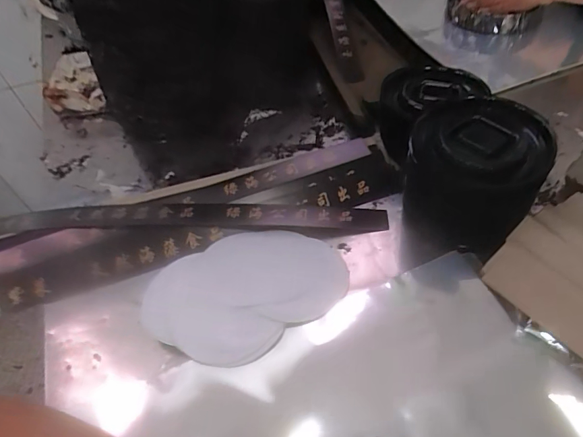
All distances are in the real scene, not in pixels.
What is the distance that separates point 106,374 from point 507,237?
0.473 metres

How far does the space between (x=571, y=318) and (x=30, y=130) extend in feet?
4.893

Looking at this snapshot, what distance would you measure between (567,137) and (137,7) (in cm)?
64.1

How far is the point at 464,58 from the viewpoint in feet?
2.835

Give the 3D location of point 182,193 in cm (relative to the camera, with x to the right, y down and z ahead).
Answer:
(-14.7, -3.1, 58.5)

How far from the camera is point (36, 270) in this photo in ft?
1.810

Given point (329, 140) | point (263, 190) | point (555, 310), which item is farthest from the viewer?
point (329, 140)

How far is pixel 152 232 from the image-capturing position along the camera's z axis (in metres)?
0.551

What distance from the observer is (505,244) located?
44.1 centimetres

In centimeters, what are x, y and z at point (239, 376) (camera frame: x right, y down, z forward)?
(-5.5, 17.1, 43.5)

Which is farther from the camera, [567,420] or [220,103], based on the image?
[220,103]

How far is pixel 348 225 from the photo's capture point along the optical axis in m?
0.542

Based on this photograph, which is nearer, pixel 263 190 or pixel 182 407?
pixel 182 407

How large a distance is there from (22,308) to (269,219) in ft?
1.037

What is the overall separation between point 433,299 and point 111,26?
55.0cm

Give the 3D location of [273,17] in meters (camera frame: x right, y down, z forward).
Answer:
(-0.025, -0.331, 0.721)

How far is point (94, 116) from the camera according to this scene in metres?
0.811

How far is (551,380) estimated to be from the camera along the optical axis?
0.367 m

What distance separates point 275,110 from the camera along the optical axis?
751 millimetres

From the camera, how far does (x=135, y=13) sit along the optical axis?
1.945ft

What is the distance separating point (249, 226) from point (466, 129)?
11.58 inches

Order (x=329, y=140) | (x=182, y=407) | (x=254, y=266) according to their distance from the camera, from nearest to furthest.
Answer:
(x=182, y=407), (x=254, y=266), (x=329, y=140)

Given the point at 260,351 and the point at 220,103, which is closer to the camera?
the point at 260,351
